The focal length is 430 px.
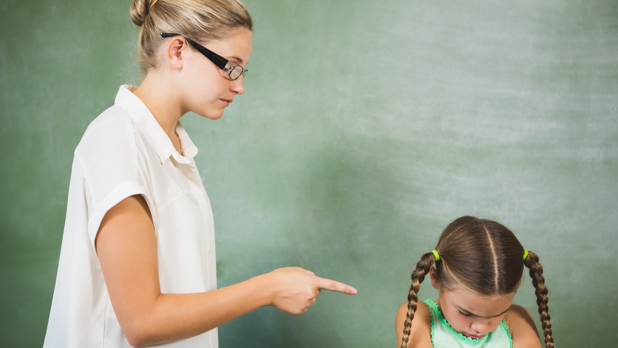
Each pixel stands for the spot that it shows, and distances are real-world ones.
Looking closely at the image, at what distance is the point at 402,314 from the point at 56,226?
1488 mm

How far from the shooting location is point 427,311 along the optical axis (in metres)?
1.31

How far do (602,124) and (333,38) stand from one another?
107 cm

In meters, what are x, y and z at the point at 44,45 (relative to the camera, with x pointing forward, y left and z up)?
(1.80, 1.11, 0.54)

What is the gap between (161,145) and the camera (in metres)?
0.91

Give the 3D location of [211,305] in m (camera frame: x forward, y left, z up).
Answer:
(0.80, 0.18, -0.25)

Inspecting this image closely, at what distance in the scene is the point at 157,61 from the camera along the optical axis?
0.95 meters

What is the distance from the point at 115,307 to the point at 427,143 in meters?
1.28

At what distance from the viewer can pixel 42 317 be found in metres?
1.84

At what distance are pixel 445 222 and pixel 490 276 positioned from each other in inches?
23.4

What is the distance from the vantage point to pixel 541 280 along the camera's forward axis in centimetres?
118

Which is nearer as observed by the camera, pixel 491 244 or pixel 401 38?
pixel 491 244

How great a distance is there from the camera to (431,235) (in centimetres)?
170

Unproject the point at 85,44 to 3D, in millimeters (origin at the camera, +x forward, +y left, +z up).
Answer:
(1804, 941, 544)

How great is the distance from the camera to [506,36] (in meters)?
1.62

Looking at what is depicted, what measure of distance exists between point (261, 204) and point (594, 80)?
1.36 metres

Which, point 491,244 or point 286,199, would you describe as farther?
point 286,199

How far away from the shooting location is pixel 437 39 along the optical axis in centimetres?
165

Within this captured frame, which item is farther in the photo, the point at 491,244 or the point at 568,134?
the point at 568,134

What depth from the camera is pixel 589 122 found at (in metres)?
1.61

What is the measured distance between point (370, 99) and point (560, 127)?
723 mm
